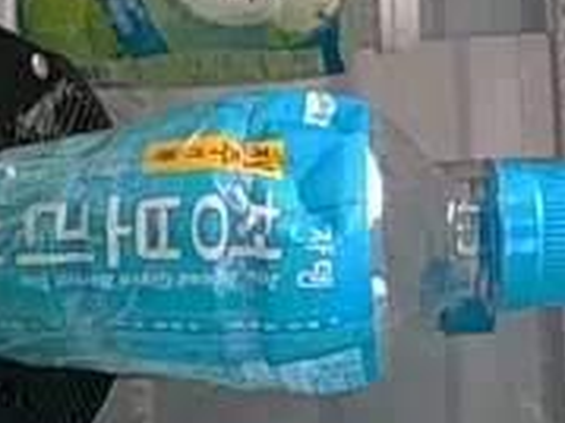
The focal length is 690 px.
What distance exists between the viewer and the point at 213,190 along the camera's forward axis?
12.1 cm

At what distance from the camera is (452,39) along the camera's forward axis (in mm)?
454

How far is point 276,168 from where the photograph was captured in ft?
0.41

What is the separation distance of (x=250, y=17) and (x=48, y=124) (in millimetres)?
150

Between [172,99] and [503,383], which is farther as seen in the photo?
[172,99]

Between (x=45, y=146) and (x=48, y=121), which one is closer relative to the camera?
(x=45, y=146)

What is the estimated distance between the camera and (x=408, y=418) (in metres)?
0.43

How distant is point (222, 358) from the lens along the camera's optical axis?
128 mm

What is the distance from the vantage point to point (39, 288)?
132 mm

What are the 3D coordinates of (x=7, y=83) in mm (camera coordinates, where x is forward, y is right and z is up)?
(154, -59, 27)

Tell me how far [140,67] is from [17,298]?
0.21 metres

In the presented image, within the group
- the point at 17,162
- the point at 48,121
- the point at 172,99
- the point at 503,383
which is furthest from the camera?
the point at 172,99

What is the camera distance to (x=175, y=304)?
0.12 meters

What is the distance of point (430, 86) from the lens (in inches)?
17.82

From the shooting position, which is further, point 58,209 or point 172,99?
point 172,99

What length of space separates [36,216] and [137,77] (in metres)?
0.21

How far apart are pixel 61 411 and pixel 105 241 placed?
5.5 centimetres

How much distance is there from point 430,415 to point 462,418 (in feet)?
0.07

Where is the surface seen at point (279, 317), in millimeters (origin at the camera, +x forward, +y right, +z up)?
(120, 0, -19)

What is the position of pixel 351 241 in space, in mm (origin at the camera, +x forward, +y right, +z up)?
(119, 12, -5)

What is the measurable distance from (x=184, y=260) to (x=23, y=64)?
0.07m

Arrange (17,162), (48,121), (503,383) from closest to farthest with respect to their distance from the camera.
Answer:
(17,162) → (48,121) → (503,383)

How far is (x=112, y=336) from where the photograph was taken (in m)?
0.13
